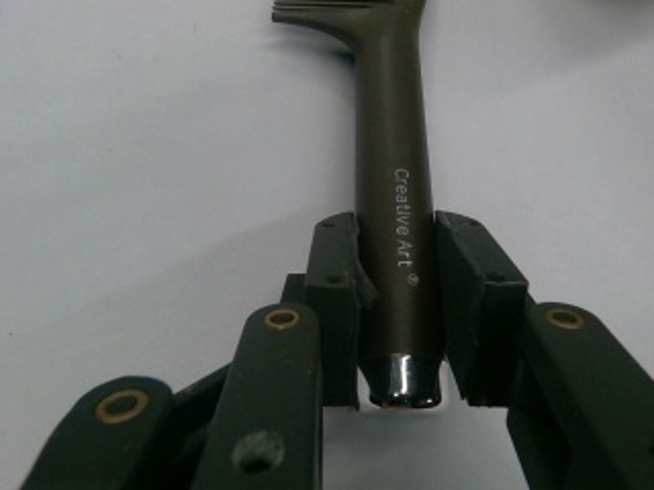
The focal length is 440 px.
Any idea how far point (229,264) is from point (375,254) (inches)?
About 1.7 in apart.
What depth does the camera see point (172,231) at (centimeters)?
Maybe 11.5 cm.
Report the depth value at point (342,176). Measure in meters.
It's 0.127 m away.
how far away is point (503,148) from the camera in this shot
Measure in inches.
Point (503,148) sits about 5.4 in away.
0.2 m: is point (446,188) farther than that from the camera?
Nope.
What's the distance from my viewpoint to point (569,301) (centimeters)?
Depth: 12.0 cm.
